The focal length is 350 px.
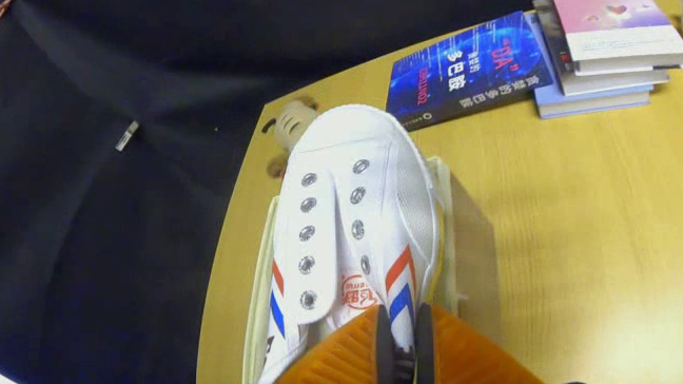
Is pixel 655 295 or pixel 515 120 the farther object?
pixel 515 120

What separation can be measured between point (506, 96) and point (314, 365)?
1.531ft

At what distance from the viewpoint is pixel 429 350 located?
4.04 inches

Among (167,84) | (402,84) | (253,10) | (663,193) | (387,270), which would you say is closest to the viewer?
(387,270)

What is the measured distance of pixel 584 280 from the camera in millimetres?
287

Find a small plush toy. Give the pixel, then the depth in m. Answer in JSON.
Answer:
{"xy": [289, 121], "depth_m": 0.647}

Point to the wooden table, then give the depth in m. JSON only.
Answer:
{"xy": [652, 219], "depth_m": 0.261}

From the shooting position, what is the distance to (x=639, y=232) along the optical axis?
0.267 meters

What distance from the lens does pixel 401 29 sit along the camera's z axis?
69.9cm

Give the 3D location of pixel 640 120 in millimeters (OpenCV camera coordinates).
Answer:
(383, -102, 316)

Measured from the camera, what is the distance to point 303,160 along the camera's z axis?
0.593 feet

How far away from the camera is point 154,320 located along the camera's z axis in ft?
2.822

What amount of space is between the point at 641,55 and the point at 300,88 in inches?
31.91

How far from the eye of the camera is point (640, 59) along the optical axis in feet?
0.884

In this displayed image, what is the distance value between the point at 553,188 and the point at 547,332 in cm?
19.8

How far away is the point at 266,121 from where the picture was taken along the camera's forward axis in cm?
88.6

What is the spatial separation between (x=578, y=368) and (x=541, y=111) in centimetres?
37.8

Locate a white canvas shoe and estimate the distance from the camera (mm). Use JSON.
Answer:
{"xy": [349, 219], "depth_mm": 154}

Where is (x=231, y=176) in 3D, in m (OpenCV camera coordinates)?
(-0.380, -0.054, 1.145)

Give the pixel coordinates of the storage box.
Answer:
(450,230)

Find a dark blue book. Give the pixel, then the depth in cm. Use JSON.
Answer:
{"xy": [469, 68], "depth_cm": 46.3}

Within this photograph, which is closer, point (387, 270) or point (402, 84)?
point (387, 270)
